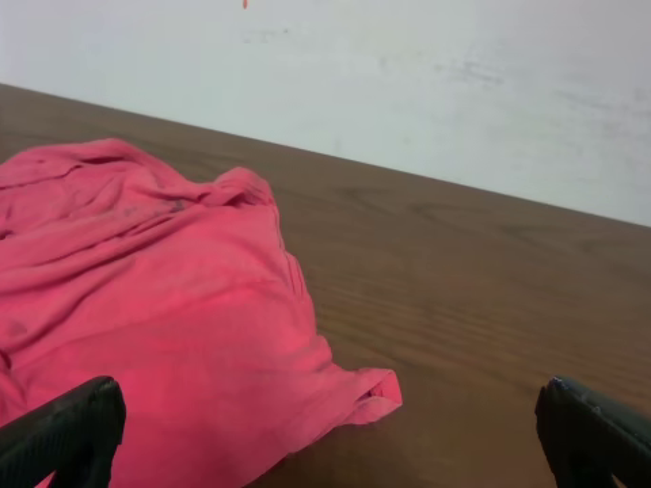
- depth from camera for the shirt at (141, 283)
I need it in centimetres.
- roughly 34.0 centimetres
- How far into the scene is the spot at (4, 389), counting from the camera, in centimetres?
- roughly 25.1 centimetres
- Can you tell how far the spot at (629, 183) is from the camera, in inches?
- roughly 22.8 inches
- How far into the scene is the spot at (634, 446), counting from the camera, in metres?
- roughly 0.066 metres
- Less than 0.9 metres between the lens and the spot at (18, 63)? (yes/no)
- yes
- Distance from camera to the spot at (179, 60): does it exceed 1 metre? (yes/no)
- no
